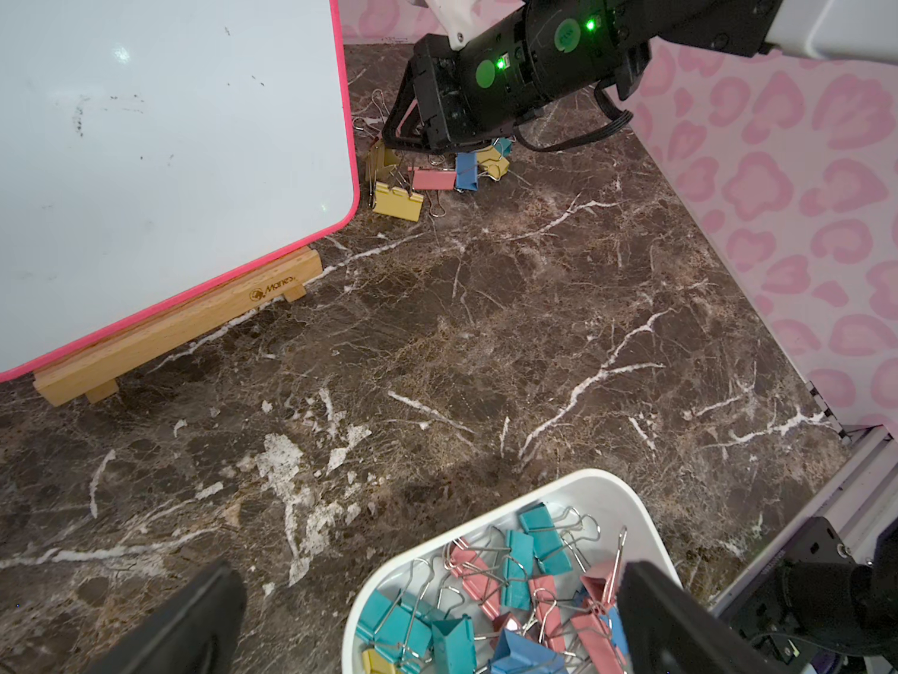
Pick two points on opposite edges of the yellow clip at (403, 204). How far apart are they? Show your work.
Physical size: about 4.9 cm
Opposite edges: (375, 196), (421, 209)
Size in pixels = sqrt((421 - 375)^2 + (209 - 196)^2) = 48 px
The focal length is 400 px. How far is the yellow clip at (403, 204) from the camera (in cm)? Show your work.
Distance = focal length * physical size / size in pixels = 400 * 4.9 / 48 = 40.8 cm
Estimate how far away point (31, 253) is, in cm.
21.2
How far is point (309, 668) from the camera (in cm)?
26.9
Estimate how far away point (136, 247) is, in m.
0.244
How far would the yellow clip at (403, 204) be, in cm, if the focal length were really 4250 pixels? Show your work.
Distance = focal length * physical size / size in pixels = 4250 * 4.9 / 48 = 433.9 cm
